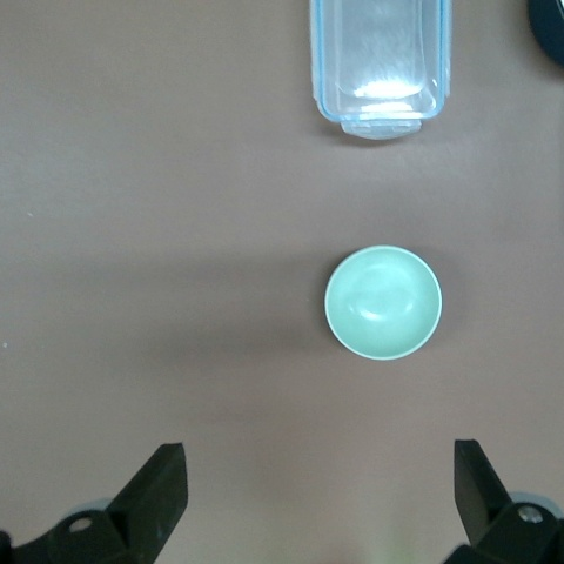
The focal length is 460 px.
**Question:** Should the end effector go left or right so it's aligned with the green bowl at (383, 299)?
[A] left
[B] right
**Answer:** [B] right

**Question:** In the approach direction, what's the distance between the fingertips and the green bowl?
[A] 40 centimeters
[B] 68 centimeters
**Answer:** [A] 40 centimeters

